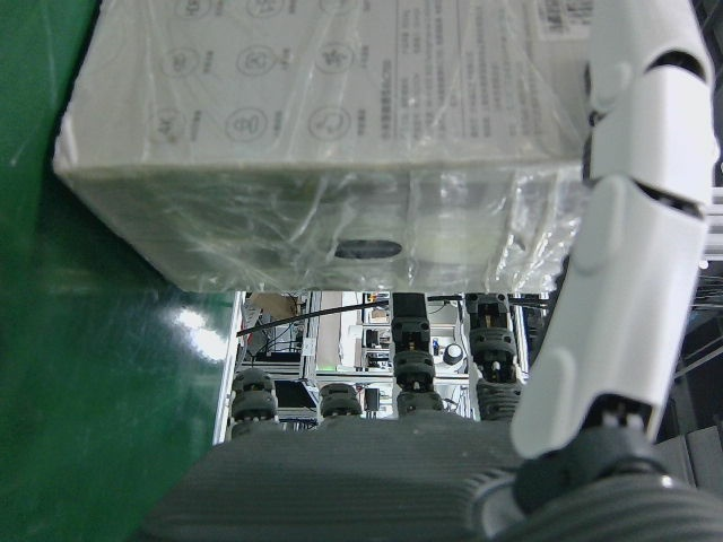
Operator: Which one is farther, camera-wise: the surface at column 620, row 223 or the surface at column 576, row 49?
Robot: The surface at column 576, row 49
Operator: From this vantage point, how far off is the spot at column 327, row 137? Answer in cm. Say it as you would aloud.
Robot: Ten centimetres
Operator: checking depth order, the surface at column 193, row 307 or the surface at column 705, row 92 nearer the camera?
Robot: The surface at column 705, row 92
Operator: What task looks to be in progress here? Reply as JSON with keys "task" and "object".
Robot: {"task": "grasping or handling a package", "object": "plastic-wrapped white box"}
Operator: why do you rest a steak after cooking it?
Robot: Resting lets the juices settle so less runs out when you cut it.
Operator: How far from the surface at column 705, row 92 is the spot at column 327, row 137? Answer in cm. Say it as you would aloud.
Robot: Six centimetres
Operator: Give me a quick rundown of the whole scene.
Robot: A robotic hand with dark jointed fingers and a white segmented thumb is next to a white box wrapped in clear plastic. There's a shiny green surface on the left. Behind the fingers is a cluttered area with metal framing, cables and equipment.
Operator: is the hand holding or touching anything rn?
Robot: It looks to be holding or touching a plastic-wrapped white box, though the actual contact is hard to confirm from this view.
